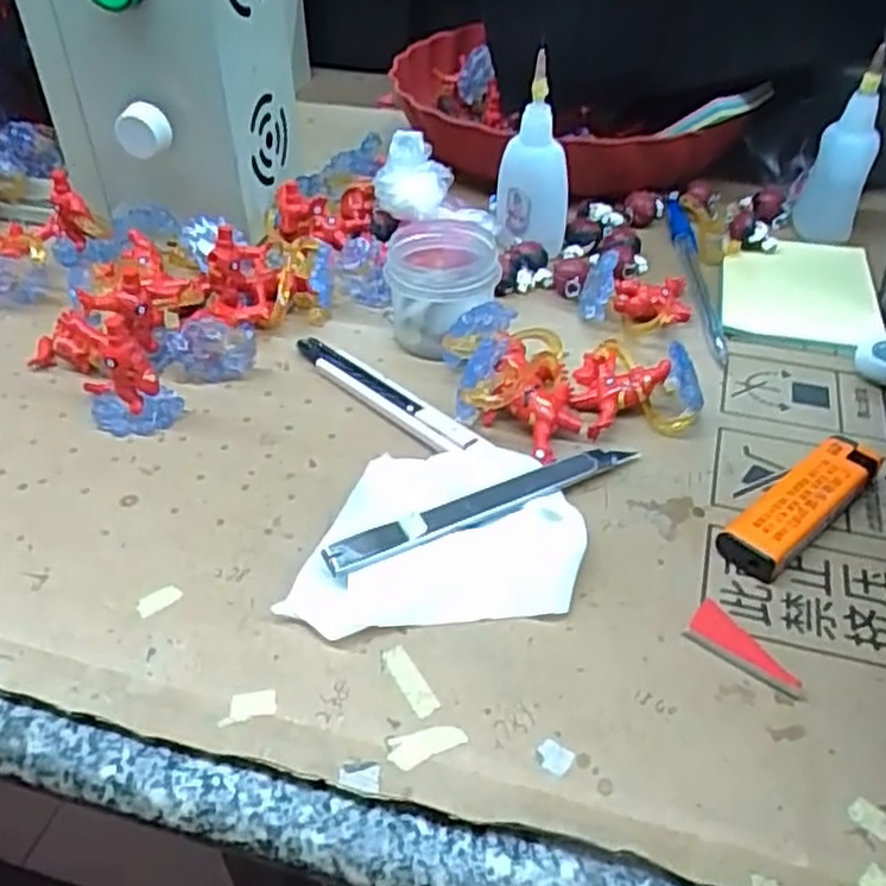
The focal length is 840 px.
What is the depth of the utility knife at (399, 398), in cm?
37.7
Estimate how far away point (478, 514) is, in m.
0.31
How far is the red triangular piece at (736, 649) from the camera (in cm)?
27.1
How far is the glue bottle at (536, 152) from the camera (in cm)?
44.7
